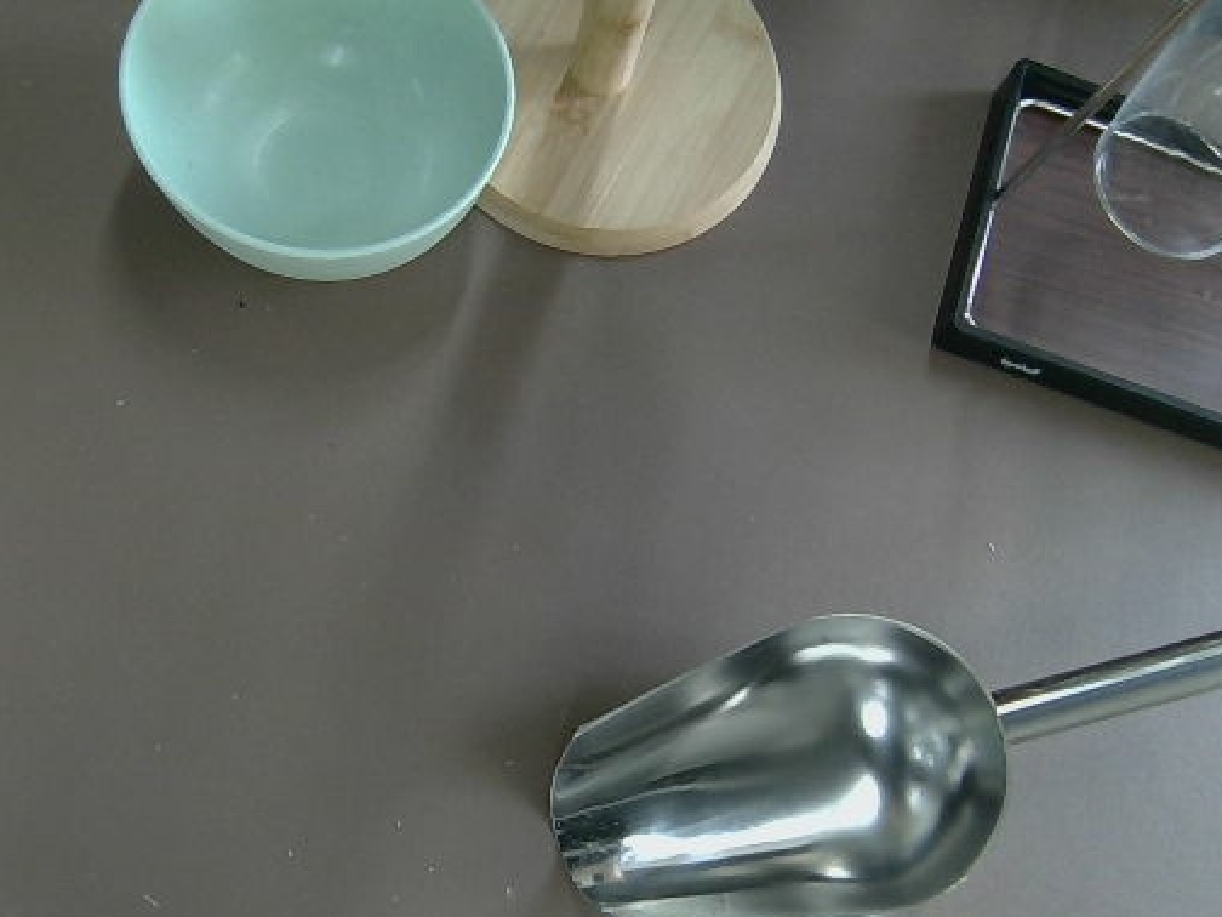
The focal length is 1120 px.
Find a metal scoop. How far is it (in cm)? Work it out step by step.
Position in the image: (796, 772)
Edge pixels: (898, 621), (921, 902)
Size in pixels = √((921 − 898)² + (902 − 621)²) = 282 px
Actual size ≈ 9.2 cm
Distance from the camera = focal length × actual size ÷ size in pixels = 1120 × 9.2 ÷ 282 = 36.5 cm
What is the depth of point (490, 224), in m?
0.45
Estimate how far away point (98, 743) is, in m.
0.38
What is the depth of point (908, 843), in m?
0.37
